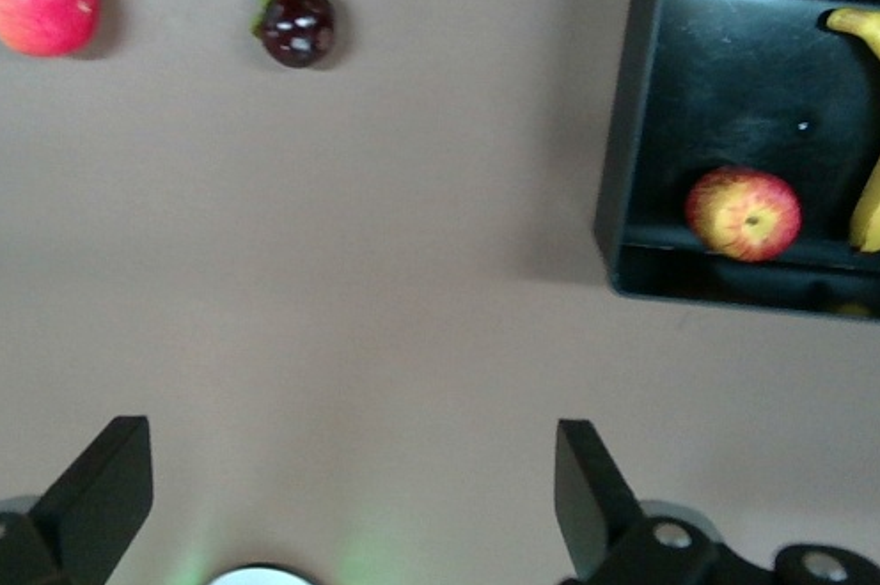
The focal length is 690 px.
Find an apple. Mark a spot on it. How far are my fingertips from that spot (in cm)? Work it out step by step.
Where the fingertips would meet: at (352, 455), depth ≈ 16.4 cm
Apple: at (742, 210), depth ≈ 49.9 cm
Forward = object depth - fingertip depth = 49.9 - 16.4 = 33.5 cm
Right of the fingertips ≈ 26.3 cm
Down from the fingertips ≈ -5.2 cm
Straight-line distance = √(forward² + right² + down²) = √(33.5² + 26.3² + (-5.2)²) = 42.9 cm
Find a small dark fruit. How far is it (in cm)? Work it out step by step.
Pixel: (293, 27)
Edge pixels: (254, 25), (334, 25)
Size in pixels = 334 - 254 = 80 px
Physical size ≈ 6.0 cm
Distance from the camera = focal length × physical size / size in pixels = 690 × 6.0 / 80 = 51.8 cm
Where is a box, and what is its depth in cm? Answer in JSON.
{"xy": [735, 77], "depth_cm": 54.0}
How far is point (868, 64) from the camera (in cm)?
53.1
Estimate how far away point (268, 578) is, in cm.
66.4
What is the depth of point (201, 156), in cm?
58.5
